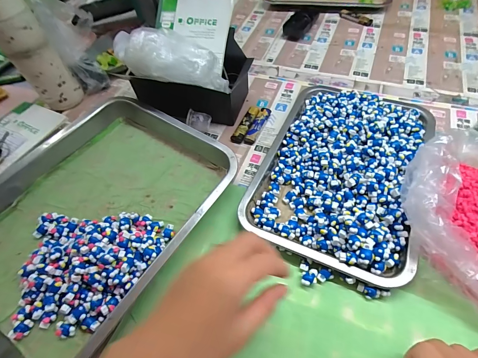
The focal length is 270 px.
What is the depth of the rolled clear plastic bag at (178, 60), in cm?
43.3
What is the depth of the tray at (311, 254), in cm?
38.9
